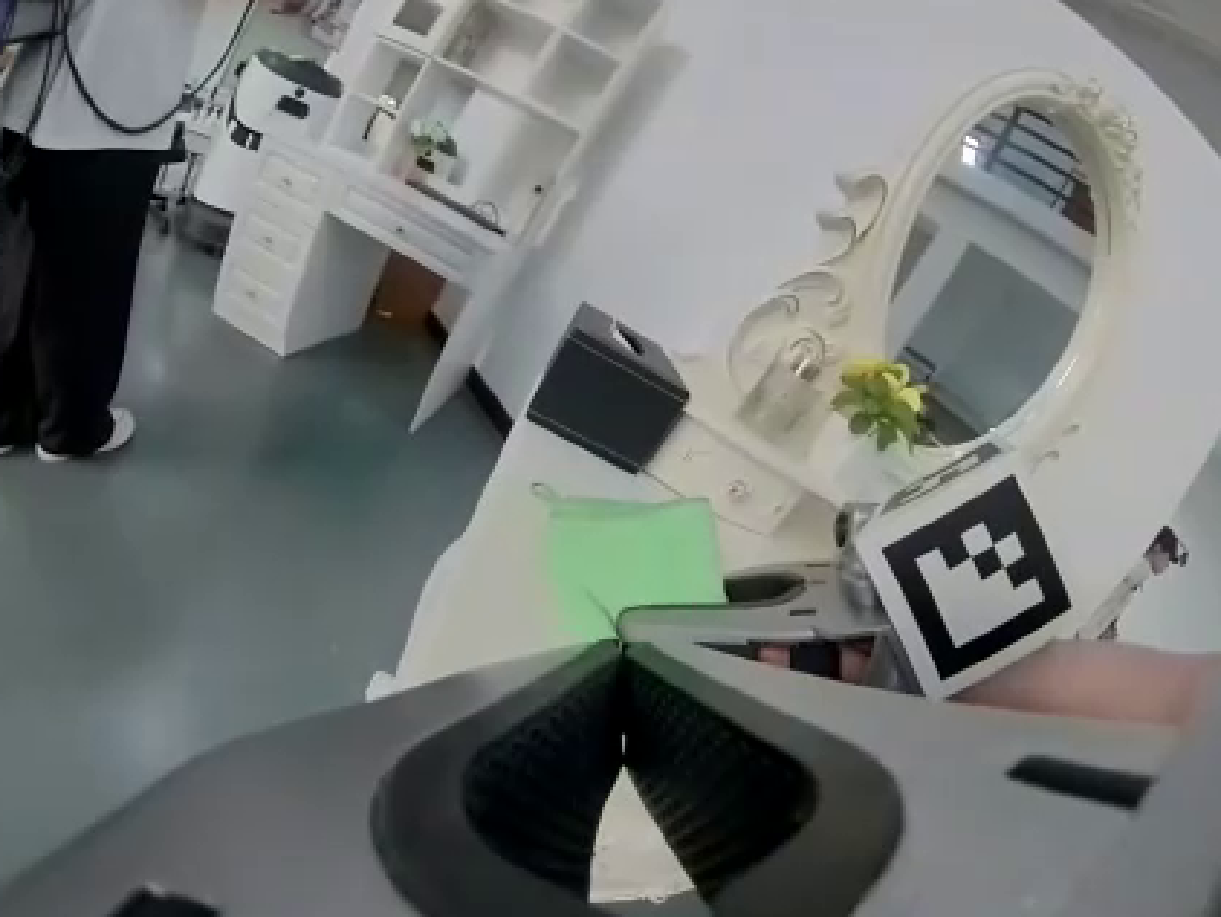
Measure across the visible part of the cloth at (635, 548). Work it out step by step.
Real size ≈ 9.1 cm
Opposite edges: (552, 566), (716, 532)
Size in pixels = √((716 − 552)² + (566 − 532)²) = 167 px
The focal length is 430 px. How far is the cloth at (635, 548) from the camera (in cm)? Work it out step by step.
Distance from the camera = focal length × real size / size in pixels = 430 × 9.1 / 167 = 23.4 cm
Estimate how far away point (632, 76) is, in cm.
159.5
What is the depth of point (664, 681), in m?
0.086
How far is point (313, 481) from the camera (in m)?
1.124
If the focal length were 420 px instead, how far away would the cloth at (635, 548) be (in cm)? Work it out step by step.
Distance from the camera = focal length × real size / size in pixels = 420 × 9.1 / 167 = 22.9 cm
